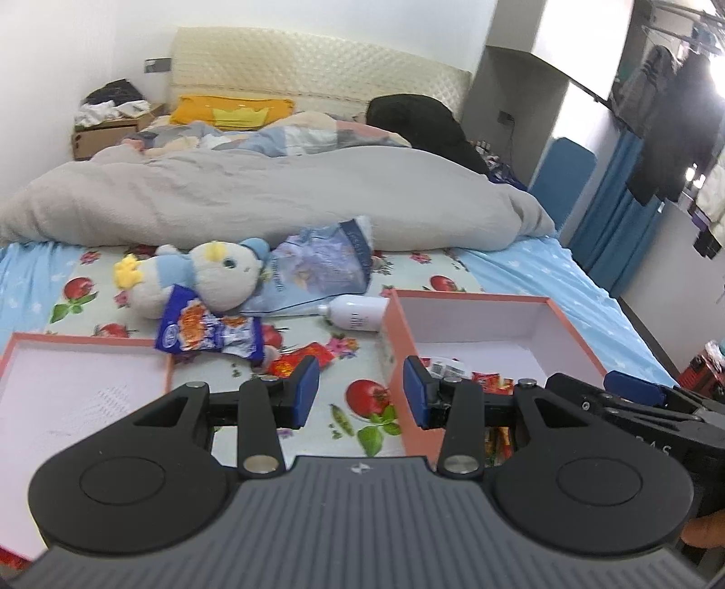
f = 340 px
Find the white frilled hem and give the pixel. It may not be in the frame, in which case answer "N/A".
N/A
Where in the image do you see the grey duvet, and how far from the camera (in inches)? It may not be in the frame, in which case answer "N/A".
(271,199), 29.3in
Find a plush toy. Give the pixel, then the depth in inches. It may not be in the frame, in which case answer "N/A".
(204,274), 19.4in
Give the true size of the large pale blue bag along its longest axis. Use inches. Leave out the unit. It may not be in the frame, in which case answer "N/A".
8.1
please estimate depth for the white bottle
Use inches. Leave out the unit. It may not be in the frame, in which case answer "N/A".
22.1
